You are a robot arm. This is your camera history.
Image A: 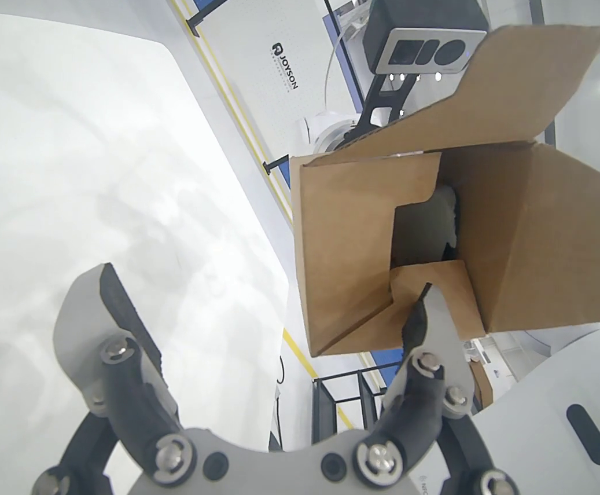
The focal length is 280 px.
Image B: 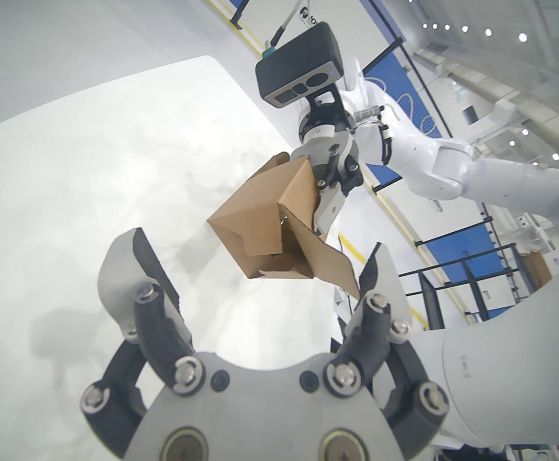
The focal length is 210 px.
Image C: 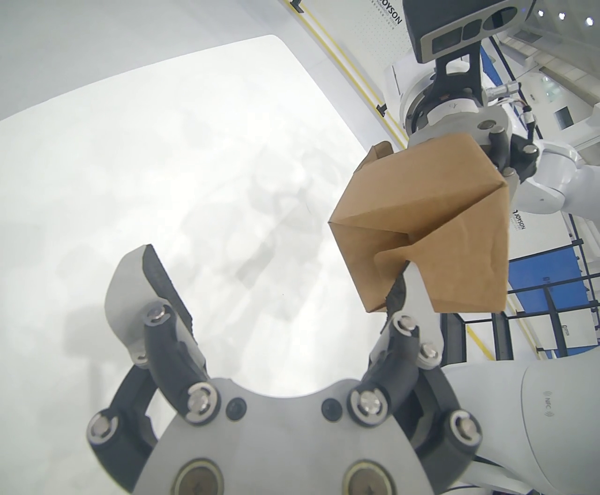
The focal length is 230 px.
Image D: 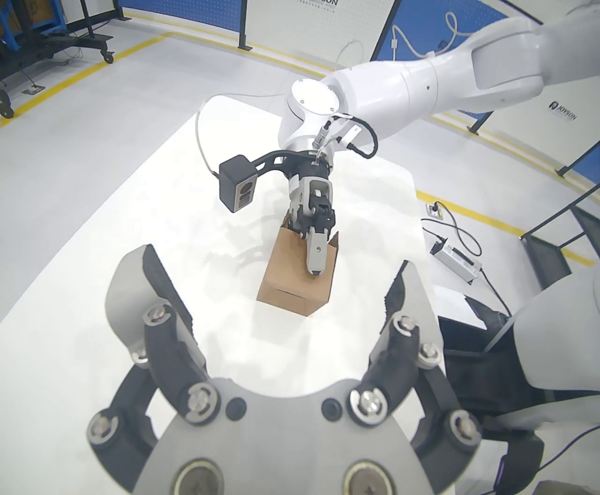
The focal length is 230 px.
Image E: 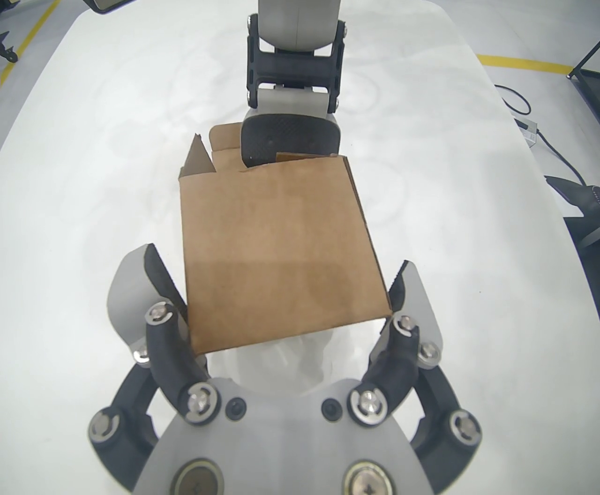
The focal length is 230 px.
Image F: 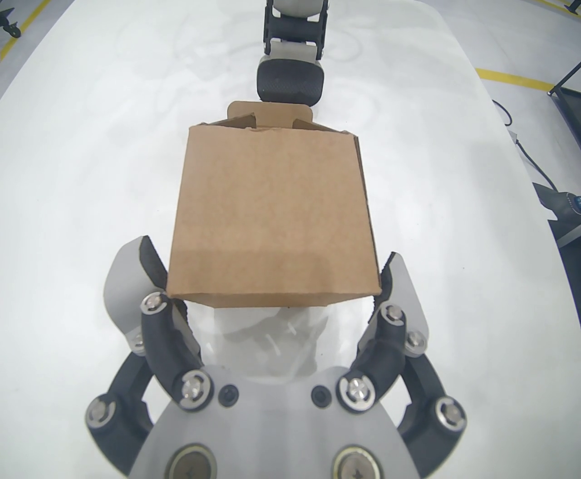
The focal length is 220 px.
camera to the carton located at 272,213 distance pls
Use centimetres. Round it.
9 centimeters
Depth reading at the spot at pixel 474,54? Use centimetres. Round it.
125 centimeters
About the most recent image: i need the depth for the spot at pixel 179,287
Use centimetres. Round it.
8 centimeters
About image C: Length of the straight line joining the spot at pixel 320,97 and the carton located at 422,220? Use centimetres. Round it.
55 centimeters
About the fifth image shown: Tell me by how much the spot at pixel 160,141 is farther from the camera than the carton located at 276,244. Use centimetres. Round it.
12 centimeters
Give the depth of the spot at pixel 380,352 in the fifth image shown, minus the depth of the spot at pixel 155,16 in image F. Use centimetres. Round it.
-18 centimeters
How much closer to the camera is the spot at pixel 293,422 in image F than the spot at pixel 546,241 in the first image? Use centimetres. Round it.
5 centimeters
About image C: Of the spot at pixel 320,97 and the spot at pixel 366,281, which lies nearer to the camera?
the spot at pixel 366,281
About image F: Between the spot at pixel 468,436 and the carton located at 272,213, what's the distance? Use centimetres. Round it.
20 centimeters
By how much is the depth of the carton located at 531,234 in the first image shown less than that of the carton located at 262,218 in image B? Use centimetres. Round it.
6 centimeters
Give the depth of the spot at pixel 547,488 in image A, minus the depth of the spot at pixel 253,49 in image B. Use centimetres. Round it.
-205 centimeters
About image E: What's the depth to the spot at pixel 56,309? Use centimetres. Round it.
17 centimeters
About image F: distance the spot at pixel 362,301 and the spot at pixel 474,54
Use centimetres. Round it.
206 centimeters
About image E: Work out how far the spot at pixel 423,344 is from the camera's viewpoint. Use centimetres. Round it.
8 centimeters
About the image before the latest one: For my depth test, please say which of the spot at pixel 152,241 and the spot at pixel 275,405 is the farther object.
the spot at pixel 152,241
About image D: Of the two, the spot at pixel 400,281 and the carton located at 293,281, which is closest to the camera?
the spot at pixel 400,281
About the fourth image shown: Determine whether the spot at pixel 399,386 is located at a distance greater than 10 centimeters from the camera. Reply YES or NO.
NO
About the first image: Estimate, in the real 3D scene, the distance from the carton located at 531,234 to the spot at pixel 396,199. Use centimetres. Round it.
5 centimeters
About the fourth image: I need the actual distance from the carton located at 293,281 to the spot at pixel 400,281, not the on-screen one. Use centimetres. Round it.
17 centimeters
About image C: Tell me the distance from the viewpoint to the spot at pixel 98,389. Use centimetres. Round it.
16 centimeters
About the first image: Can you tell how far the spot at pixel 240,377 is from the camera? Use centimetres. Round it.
40 centimeters
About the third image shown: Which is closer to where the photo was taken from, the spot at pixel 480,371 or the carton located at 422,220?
the carton located at 422,220
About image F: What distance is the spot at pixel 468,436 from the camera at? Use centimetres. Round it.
13 centimeters
